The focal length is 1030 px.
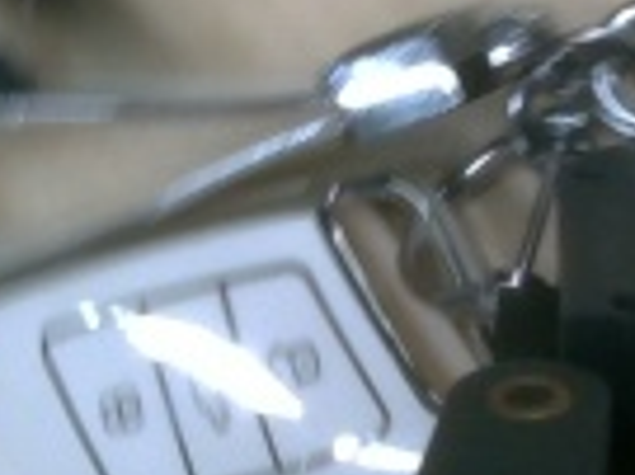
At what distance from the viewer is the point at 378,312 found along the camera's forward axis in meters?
0.12

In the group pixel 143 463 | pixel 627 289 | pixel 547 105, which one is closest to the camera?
pixel 627 289

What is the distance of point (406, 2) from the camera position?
11.9cm

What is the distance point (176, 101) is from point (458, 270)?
4.5cm

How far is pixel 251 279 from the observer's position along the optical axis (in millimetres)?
119

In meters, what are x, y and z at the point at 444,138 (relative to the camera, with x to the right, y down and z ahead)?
(0.015, -0.011, 0.118)

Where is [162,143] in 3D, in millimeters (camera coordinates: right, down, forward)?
(-19, -12, 136)

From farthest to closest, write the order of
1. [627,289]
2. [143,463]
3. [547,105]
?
1. [143,463]
2. [547,105]
3. [627,289]

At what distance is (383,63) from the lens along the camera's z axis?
118 mm

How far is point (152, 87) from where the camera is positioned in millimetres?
136

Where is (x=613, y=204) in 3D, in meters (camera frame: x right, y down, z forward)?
(0.026, -0.003, 0.087)

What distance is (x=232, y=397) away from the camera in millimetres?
118

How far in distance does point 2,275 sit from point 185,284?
0.04m

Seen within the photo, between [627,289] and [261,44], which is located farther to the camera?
[261,44]

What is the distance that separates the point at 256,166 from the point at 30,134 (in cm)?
3.4

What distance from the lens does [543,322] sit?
0.268ft

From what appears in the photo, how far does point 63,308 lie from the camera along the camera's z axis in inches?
4.97

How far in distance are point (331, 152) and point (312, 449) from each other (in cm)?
3.4

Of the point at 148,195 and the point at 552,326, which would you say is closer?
the point at 552,326

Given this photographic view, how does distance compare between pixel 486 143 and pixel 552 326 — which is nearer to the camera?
pixel 552 326

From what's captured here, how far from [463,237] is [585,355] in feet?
0.12

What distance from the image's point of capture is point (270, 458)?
0.382ft
